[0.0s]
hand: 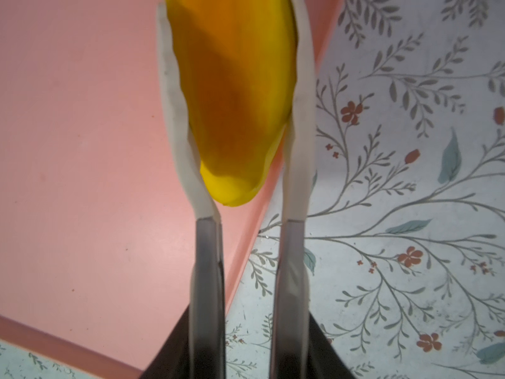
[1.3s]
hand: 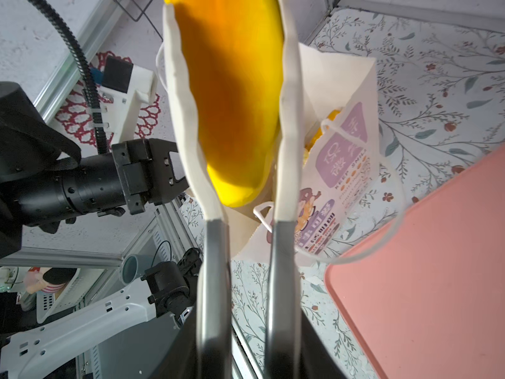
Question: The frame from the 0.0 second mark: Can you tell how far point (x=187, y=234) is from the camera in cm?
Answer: 16.0

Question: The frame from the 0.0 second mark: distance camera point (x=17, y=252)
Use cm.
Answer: 17.6

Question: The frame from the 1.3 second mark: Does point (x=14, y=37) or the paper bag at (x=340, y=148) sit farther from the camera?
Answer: point (x=14, y=37)

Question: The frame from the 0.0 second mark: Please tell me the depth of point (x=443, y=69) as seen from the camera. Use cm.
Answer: 12.4

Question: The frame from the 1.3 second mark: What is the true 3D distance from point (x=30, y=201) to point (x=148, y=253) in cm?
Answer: 52.1

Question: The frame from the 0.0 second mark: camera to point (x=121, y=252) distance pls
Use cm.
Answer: 16.8

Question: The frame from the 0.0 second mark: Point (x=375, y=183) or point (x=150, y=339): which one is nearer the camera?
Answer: point (x=375, y=183)

